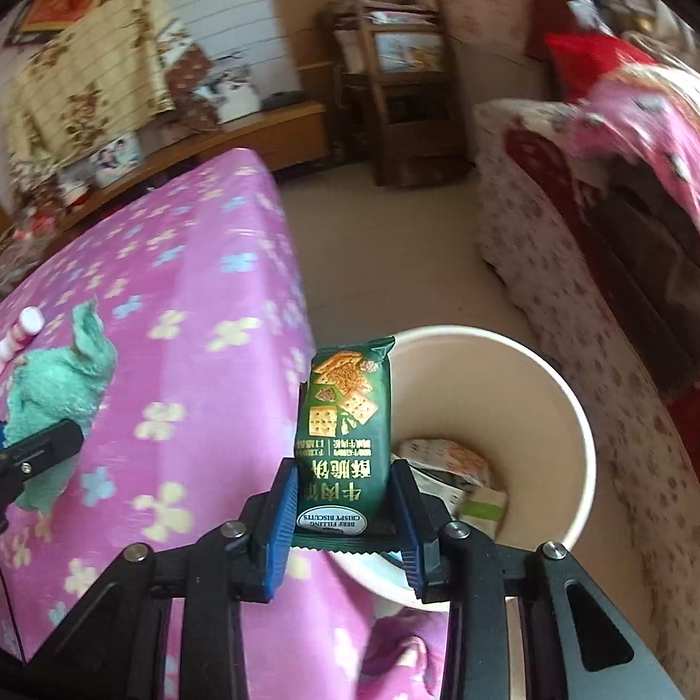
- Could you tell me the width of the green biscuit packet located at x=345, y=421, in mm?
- Maybe 34 mm.
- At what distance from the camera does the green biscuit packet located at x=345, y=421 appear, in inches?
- 4.6 in, roughly.
